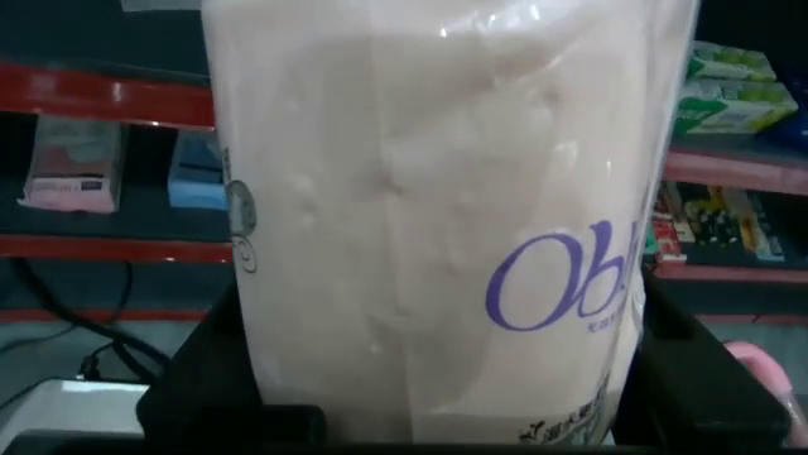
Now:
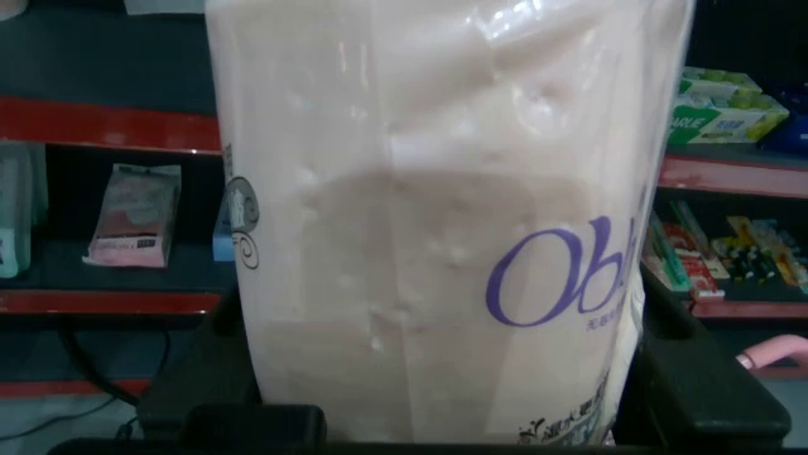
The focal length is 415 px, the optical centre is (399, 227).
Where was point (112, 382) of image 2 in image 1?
[74, 312]
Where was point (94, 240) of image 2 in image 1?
[29, 180]
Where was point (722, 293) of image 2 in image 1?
[685, 257]
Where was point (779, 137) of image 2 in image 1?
[781, 131]
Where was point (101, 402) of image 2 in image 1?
[64, 328]
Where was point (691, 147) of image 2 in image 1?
[689, 138]
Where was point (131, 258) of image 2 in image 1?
[76, 202]
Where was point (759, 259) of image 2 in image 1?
[725, 224]
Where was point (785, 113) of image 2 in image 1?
[794, 107]
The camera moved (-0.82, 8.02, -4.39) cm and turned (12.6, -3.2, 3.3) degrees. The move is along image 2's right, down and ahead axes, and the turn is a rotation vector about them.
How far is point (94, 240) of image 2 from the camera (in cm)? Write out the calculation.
Same point in image 1: (29, 180)
Lens distortion: small
Corrected for the turn = (29, 180) rotated by (-12.6, 3.2, -3.3) degrees = (68, 292)
Parallax in y = 292 - 240 = 52 px
Pixels from centre = 292 - 227 = 65 px
Depth = (focal length * move down - pixels from centre * move ahead) / parallax = (415 * 8.02 - 65 * (-4.39)) / 52 = (3328.3 - (-285.35)) / 52 = 3613.65 / 52 = 69.5 cm
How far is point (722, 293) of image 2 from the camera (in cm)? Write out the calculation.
Same point in image 1: (685, 257)
Lens distortion: small
Corrected for the turn = (685, 257) rotated by (-12.6, 3.2, -3.3) degrees = (737, 336)
Parallax in y = 336 - 293 = 43 px
Pixels from centre = 336 - 227 = 109 px
Depth = (focal length * move down - pixels from centre * move ahead) / parallax = (415 * 8.02 - 109 * (-4.39)) / 43 = (3328.3 - (-478.51)) / 43 = 3806.81 / 43 = 88.5 cm
